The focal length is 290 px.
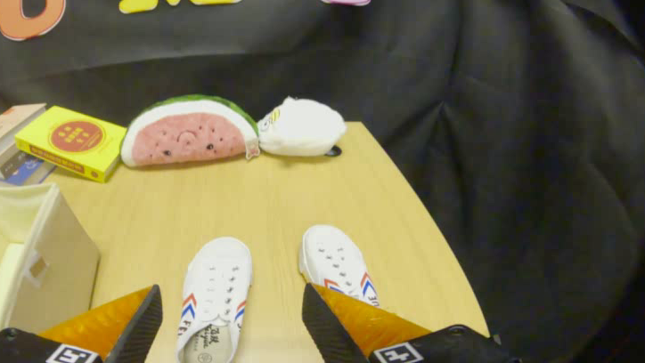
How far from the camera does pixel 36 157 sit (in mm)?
419

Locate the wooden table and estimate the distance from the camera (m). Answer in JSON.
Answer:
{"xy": [266, 211], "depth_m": 0.492}

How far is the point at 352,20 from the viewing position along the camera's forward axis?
2.517ft

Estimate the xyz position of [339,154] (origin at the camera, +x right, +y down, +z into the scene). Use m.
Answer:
(0.043, -0.073, 0.687)

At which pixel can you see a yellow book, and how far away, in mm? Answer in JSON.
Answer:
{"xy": [72, 141], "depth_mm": 450}

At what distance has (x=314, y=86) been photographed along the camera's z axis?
2.876ft

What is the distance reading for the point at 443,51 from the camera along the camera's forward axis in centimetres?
92.0

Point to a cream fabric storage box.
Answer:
[4,263]

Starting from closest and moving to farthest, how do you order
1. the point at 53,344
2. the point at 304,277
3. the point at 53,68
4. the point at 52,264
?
1. the point at 53,344
2. the point at 52,264
3. the point at 304,277
4. the point at 53,68

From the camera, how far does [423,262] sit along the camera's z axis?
0.433 m

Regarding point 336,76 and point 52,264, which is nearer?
point 52,264

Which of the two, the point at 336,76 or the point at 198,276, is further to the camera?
the point at 336,76

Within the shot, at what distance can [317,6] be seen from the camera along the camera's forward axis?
70.8cm

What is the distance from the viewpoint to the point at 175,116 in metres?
0.503

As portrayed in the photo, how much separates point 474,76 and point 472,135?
23.6 cm

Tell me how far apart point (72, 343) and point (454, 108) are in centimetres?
115.4

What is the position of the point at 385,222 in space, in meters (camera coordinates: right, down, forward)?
(0.117, 0.085, 0.509)

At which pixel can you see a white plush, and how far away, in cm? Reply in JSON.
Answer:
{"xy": [302, 127], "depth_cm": 60.0}

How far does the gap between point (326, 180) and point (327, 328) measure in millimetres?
490

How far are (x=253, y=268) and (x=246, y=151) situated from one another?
330mm

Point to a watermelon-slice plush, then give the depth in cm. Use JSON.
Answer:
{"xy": [192, 132], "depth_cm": 53.0}

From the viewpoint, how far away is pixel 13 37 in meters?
0.372
